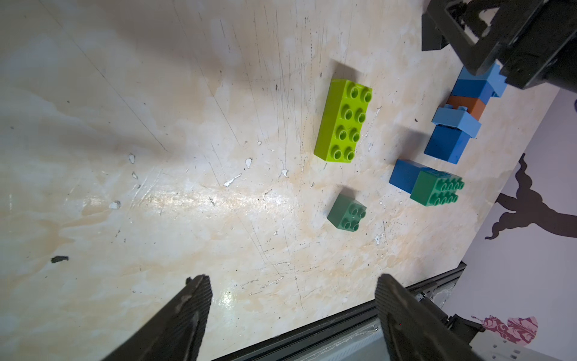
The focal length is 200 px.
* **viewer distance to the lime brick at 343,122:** 17 cm
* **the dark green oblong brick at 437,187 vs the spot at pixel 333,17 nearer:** the spot at pixel 333,17
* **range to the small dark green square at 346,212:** 22 cm
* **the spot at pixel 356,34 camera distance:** 17 cm
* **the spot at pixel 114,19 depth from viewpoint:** 10 cm
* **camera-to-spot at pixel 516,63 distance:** 14 cm
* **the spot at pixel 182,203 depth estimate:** 15 cm
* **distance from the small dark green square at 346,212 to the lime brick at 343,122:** 9 cm
